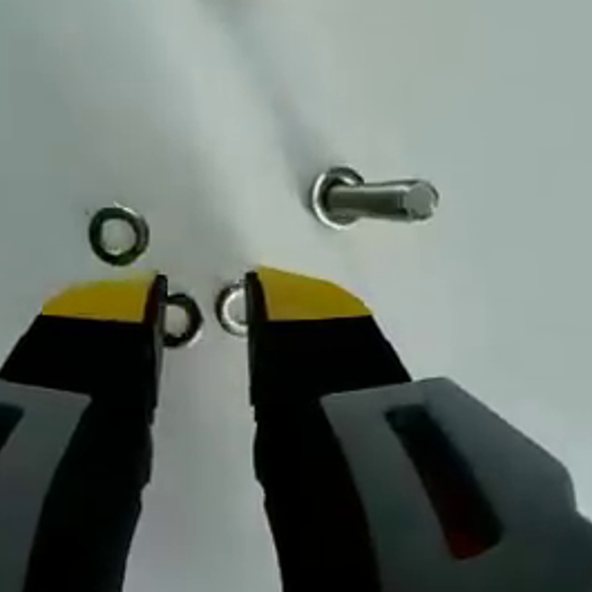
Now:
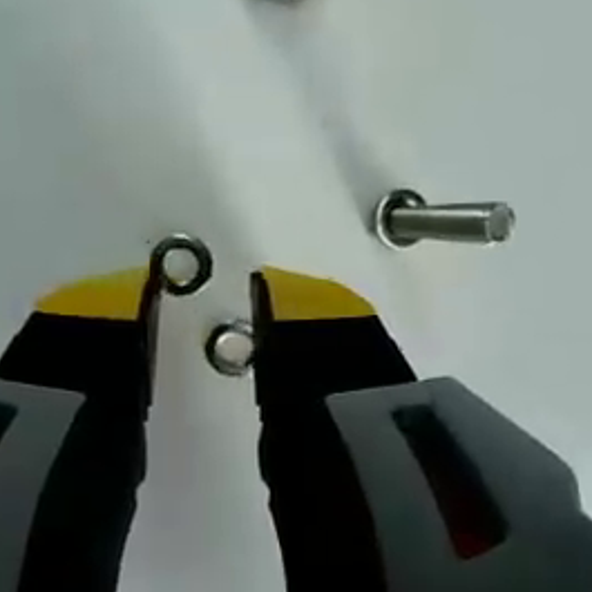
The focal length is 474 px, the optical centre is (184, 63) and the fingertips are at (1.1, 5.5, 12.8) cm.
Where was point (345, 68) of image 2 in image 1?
[286, 44]
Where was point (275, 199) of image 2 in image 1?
[215, 175]
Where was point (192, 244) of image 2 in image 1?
[129, 215]
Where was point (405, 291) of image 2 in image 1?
[347, 272]
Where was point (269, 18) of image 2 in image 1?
out of view
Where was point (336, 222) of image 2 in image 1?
[277, 200]
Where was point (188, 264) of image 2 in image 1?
[126, 235]
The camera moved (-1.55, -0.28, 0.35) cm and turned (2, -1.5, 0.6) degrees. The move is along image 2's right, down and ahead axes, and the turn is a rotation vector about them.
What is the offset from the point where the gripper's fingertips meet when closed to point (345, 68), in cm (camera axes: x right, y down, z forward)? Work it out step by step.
Match in image 1: (286, 44)
Lens distortion: too large to triangulate
Depth ~ 15.6 cm
Right of the camera ~ 5.5 cm
Down from the camera ~ 0.1 cm
Offset = (right, down, depth) - fingertips = (5.5, 0.1, 15.6) - (1.1, 5.5, 12.8) = (4.4, -5.4, 2.8) cm
Would closing now pinch that exact spot? no
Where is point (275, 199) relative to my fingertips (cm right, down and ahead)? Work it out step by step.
Match in image 1: (215, 175)
Lens distortion: too large to triangulate
Depth ~ 14.4 cm
Right of the camera ~ 2.9 cm
Down from the camera ~ 4.3 cm
Offset = (right, down, depth) - fingertips = (2.9, 4.3, 14.4) - (1.1, 5.5, 12.8) = (1.8, -1.2, 1.6) cm
Would closing now pinch that exact spot? no
